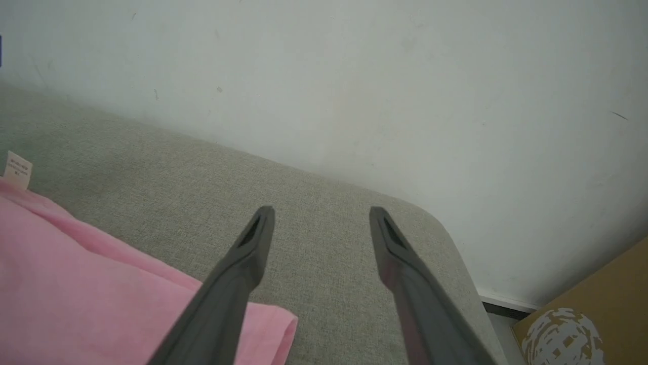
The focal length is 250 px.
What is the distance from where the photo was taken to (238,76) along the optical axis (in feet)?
1.41

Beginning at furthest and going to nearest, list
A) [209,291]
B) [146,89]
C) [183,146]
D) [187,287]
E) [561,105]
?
1. [146,89]
2. [561,105]
3. [183,146]
4. [187,287]
5. [209,291]

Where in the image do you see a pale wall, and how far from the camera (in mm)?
(354, 76), 410 mm

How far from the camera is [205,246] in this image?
0.23m

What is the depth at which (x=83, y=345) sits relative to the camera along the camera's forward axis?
138 mm

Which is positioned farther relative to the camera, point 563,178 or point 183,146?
point 563,178

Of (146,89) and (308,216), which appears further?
(146,89)

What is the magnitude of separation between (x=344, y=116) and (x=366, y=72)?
0.08 m

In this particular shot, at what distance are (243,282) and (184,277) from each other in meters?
0.15

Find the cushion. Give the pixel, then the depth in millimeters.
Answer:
(328, 223), 303 millimeters

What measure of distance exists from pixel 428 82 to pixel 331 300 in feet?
1.19

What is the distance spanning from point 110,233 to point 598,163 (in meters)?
0.74

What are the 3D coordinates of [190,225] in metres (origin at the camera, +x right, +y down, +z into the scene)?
(-0.126, 0.042, 0.238)

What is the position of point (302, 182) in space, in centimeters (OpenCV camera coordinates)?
(-2.8, 0.2, 35.7)

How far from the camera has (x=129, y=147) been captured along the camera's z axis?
0.993 feet

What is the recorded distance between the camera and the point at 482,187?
0.50 meters

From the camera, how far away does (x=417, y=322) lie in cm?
6.1

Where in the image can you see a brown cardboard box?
(581,315)

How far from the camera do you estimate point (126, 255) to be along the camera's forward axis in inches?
7.17

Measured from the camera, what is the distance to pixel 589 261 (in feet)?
1.87
